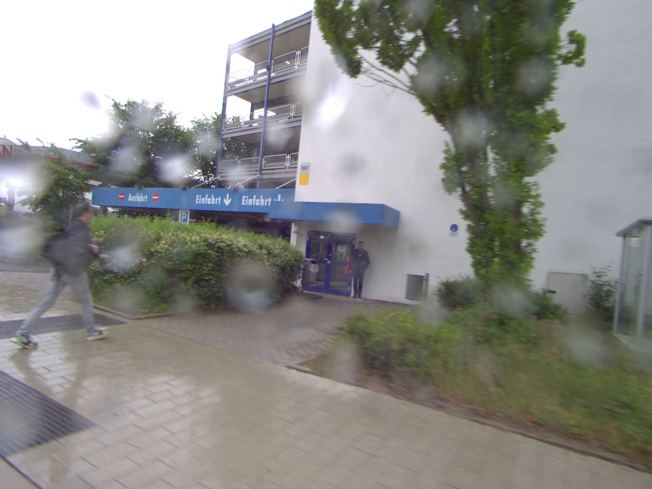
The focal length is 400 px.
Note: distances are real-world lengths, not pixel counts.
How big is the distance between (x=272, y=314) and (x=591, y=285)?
27.5 ft

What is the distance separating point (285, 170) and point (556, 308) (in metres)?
17.5

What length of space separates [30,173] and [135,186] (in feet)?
18.9

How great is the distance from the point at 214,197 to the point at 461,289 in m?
11.9

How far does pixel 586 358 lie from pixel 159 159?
27202 millimetres

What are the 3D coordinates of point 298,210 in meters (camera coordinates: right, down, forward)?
(-0.93, -1.06, 13.28)

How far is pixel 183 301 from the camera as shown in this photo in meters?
7.54

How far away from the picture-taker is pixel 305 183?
15.1 meters

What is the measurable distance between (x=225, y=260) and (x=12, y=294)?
3839 mm

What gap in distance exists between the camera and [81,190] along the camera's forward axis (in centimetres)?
2328

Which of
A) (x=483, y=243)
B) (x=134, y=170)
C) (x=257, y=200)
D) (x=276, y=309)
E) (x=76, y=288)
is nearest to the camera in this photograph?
(x=76, y=288)

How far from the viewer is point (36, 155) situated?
72.2ft

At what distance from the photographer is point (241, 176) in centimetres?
2764

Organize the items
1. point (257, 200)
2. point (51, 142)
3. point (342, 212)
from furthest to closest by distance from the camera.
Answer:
point (51, 142) → point (257, 200) → point (342, 212)

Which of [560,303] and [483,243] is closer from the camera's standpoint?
[483,243]

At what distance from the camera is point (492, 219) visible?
6.21 metres

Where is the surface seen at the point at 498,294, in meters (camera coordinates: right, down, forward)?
(2.64, 0.75, 6.26)

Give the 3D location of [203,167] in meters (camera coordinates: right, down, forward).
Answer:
(-10.59, -6.42, 34.66)

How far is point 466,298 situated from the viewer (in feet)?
37.6

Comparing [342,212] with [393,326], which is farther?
[342,212]

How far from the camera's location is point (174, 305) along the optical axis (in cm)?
735

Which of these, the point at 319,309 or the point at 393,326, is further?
the point at 319,309

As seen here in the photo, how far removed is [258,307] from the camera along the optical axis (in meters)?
8.86
